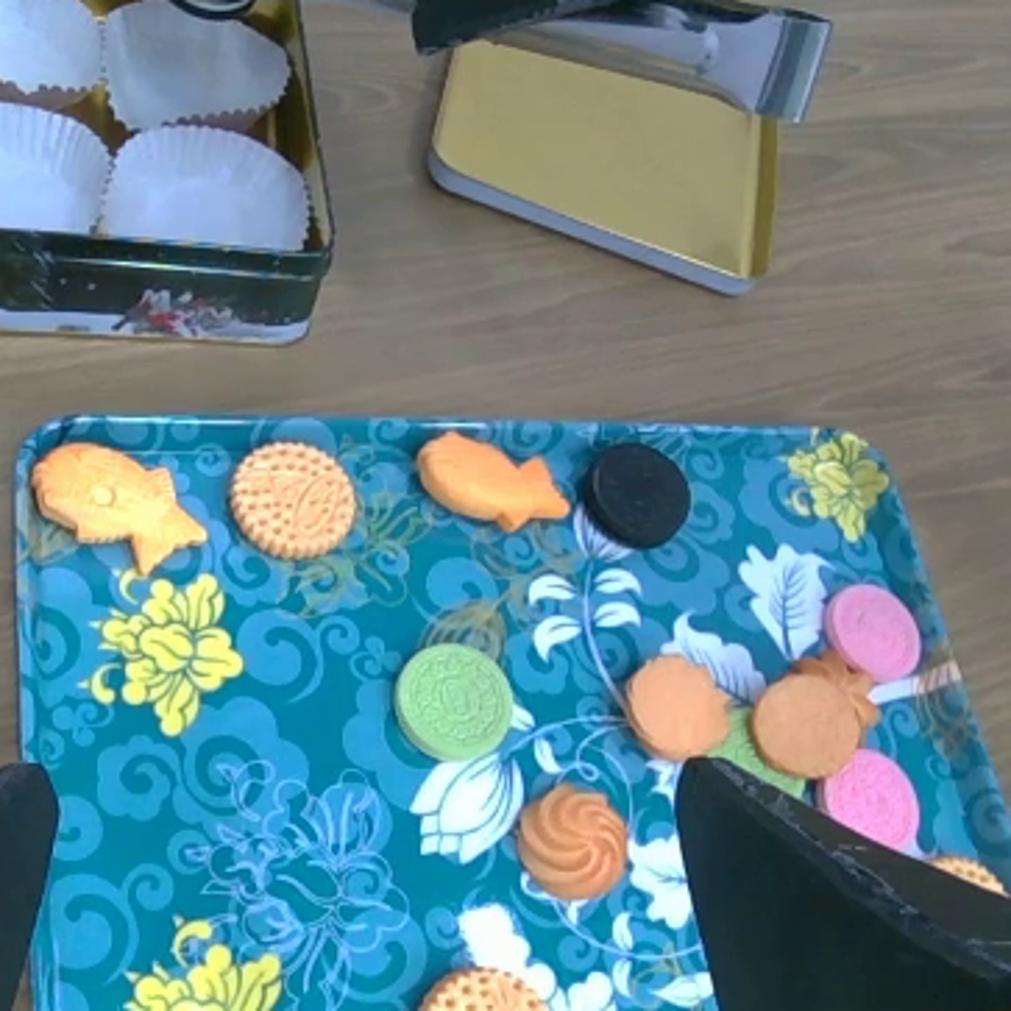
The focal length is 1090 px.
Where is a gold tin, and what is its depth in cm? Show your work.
Location: (653, 174)
Edges: (444, 96), (774, 216)
Span in the image = sqrt((774 - 444)**2 + (216 - 96)**2) = 351 px
Physical span ~ 17.7 cm
Depth = focal length * physical span / span in the image = 1090 * 17.7 / 351 = 55.0 cm
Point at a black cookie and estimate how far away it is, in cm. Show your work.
Location: (633, 494)
Edges: (598, 457), (672, 532)
Span in the image = sqrt((672 - 598)**2 + (532 - 457)**2) = 105 px
Physical span ~ 4.3 cm
Depth = focal length * physical span / span in the image = 1090 * 4.3 / 105 = 44.6 cm
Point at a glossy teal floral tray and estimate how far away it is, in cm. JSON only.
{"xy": [268, 873], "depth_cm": 36.4}
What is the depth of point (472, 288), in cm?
48.6
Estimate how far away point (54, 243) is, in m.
0.379
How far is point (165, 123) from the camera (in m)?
0.442
